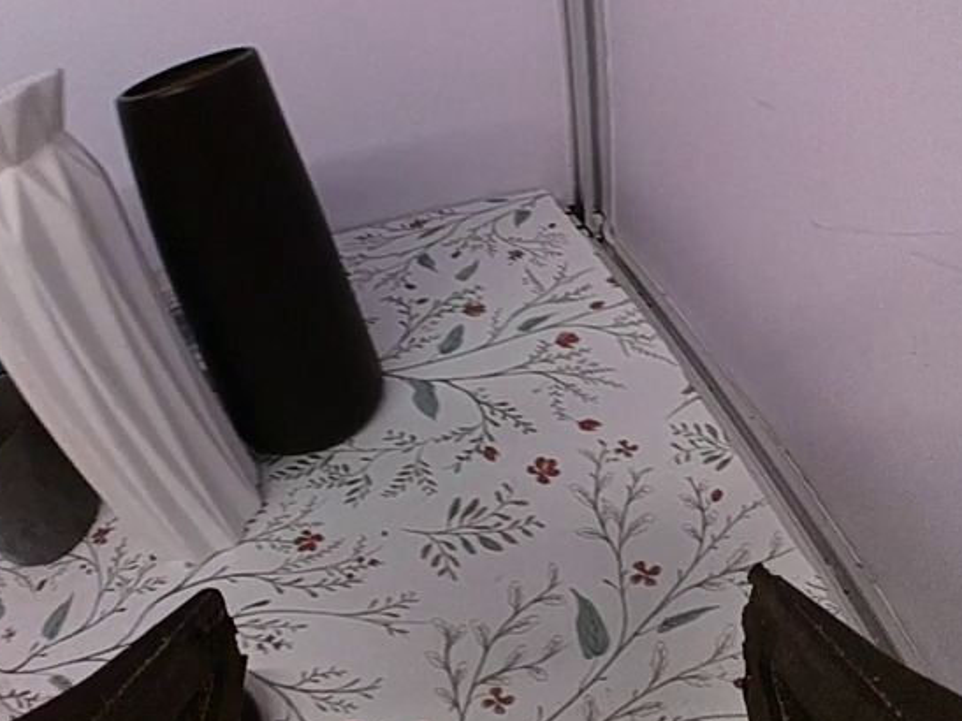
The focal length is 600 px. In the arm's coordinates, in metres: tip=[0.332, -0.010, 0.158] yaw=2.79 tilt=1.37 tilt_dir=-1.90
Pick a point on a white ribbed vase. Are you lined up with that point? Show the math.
White ribbed vase: pixel (48, 264)
Going straight down, the gripper lands: below the image
Gap right in the image ≈ -0.152 m
Gap up in the image ≈ 0.109 m
Image right, in the arm's axes = (cos(yaw), sin(yaw)) = (cos(2.79), sin(2.79)) = (-0.939, 0.344)
Image up, in the arm's axes = (-sin(yaw), cos(yaw)) = (-0.344, -0.939)
Move = gap right × image right + gap up × image up = -0.152 × (-0.939, 0.344) + 0.109 × (-0.344, -0.939) = (0.105, -0.155) m
Goal = tip + move = (0.332, -0.010) + (0.105, -0.155) = (0.437, -0.165) m
Distance to move = √(0.105² + (-0.155)²) = 0.187 m
Lined up (within 0.02 m)? 0.187 ≥ 0.02, so no
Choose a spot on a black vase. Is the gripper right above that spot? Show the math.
Black vase: pixel (236, 217)
Going straight down, the gripper lands: below the image
Gap right in the image ≈ -0.109 m
Gap up in the image ≈ 0.184 m
Image right, in the arm's axes = (cos(yaw), sin(yaw)) = (cos(2.79), sin(2.79)) = (-0.939, 0.344)
Image up, in the arm's axes = (-sin(yaw), cos(yaw)) = (-0.344, -0.939)
Move = gap right × image right + gap up × image up = -0.109 × (-0.939, 0.344) + 0.184 × (-0.344, -0.939) = (0.039, -0.210) m
Goal = tip + move = (0.332, -0.010) + (0.039, -0.210) = (0.371, -0.220) m
Distance to move = √(0.039² + (-0.210)²) = 0.214 m
Lined up (within 0.02 m)? 0.214 ≥ 0.02, so no
